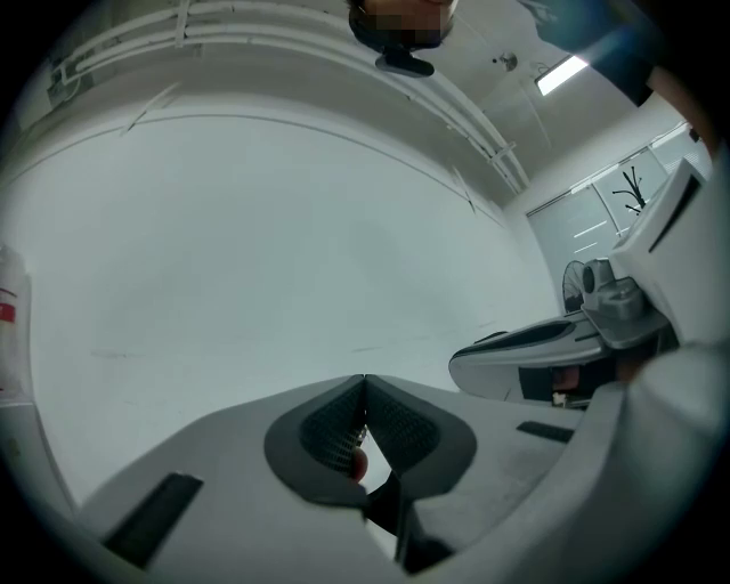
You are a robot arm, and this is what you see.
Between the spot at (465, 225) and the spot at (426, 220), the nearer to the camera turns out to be the spot at (426, 220).
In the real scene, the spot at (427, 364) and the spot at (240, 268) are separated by 0.699 meters, point to point.
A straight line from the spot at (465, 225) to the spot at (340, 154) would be 1.004 meters long.
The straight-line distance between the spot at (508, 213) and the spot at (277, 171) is 3.104 meters.
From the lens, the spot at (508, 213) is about 2.103 meters away.
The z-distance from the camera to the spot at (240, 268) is 0.413 meters.
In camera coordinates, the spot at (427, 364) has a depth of 0.601 meters.
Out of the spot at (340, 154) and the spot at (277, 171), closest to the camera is the spot at (277, 171).
